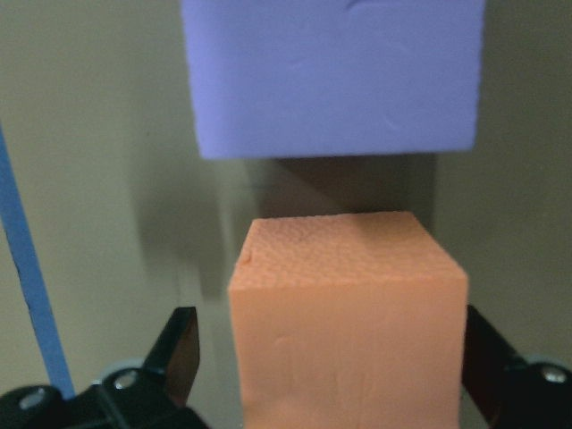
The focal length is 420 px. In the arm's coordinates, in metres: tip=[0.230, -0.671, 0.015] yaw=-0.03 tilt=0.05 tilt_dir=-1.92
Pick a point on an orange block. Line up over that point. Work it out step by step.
Orange block: pixel (348, 305)
Where the gripper would land: (323, 314)
Error right in the picture ≈ 0.004 m
Error up in the picture ≈ 0.028 m
Picture right, in the arm's axes = (cos(yaw), sin(yaw)) = (cos(-0.03), sin(-0.03)) = (1.000, -0.030)
Picture up, in the arm's axes = (-sin(yaw), cos(yaw)) = (0.030, 1.000)
Move = error right · picture right + error up · picture up = 0.004 · (1.000, -0.030) + 0.028 · (0.030, 1.000) = (0.005, 0.028) m
Goal = tip + move = (0.230, -0.671) + (0.005, 0.028) = (0.235, -0.643) m
Length of the move = √(0.005² + 0.028²) = 0.028 m
Lined up before moving (within 0.02 m)? 0.028 ≥ 0.02, so no
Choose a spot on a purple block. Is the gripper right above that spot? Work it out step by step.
Purple block: pixel (335, 77)
Where the gripper would land: (323, 314)
Error right in the picture ≈ 0.001 m
Error up in the picture ≈ 0.082 m
Picture right, in the arm's axes = (cos(yaw), sin(yaw)) = (cos(-0.03), sin(-0.03)) = (1.000, -0.030)
Picture up, in the arm's axes = (-sin(yaw), cos(yaw)) = (0.030, 1.000)
Move = error right · picture right + error up · picture up = 0.001 · (1.000, -0.030) + 0.082 · (0.030, 1.000) = (0.003, 0.082) m
Goal = tip + move = (0.230, -0.671) + (0.003, 0.082) = (0.233, -0.589) m
Length of the move = √(0.003² + 0.082²) = 0.082 m
Lined up (within 0.02 m)? 0.082 ≥ 0.02, so no
